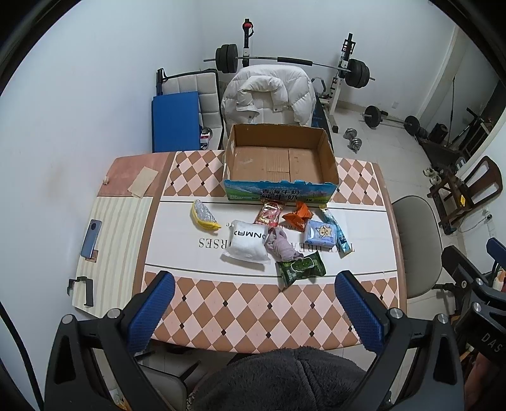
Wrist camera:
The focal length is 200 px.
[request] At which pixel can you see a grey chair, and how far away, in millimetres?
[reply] x=417, y=240, 429 mm
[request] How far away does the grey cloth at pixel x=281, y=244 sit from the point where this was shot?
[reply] 426 mm
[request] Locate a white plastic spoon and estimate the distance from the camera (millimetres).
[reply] This image doesn't seem to have a white plastic spoon in it.
